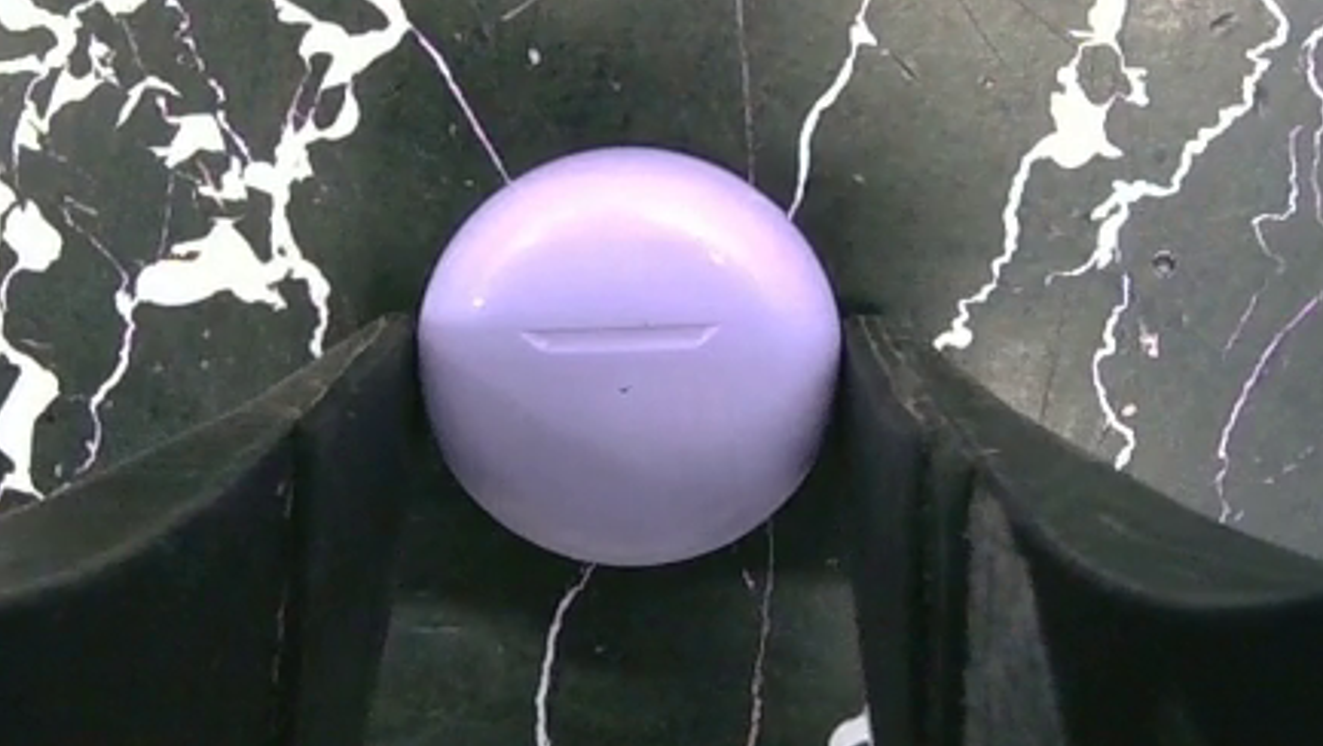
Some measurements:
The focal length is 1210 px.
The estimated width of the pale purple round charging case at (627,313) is 1.8 in.
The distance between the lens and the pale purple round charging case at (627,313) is 5.2 in.
